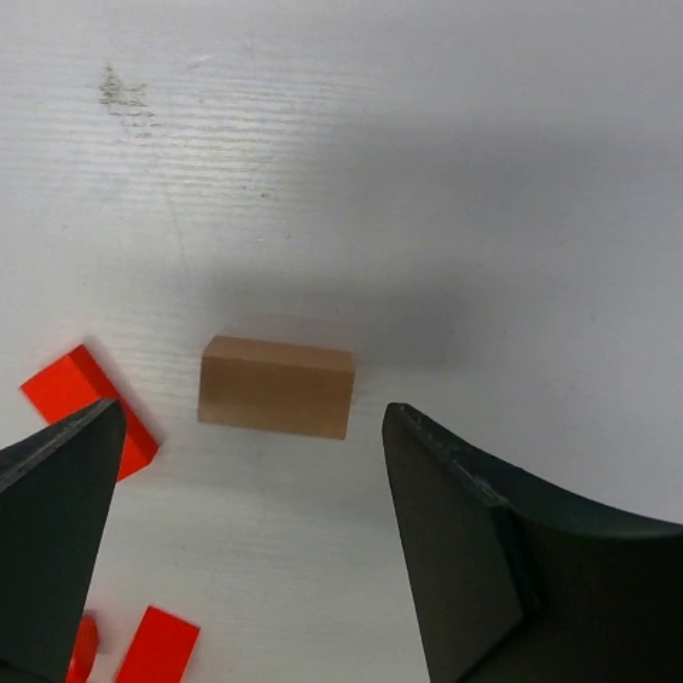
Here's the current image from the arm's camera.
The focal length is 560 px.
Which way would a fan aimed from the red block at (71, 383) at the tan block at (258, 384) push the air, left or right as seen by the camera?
right
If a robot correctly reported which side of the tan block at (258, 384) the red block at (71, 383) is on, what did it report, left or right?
left
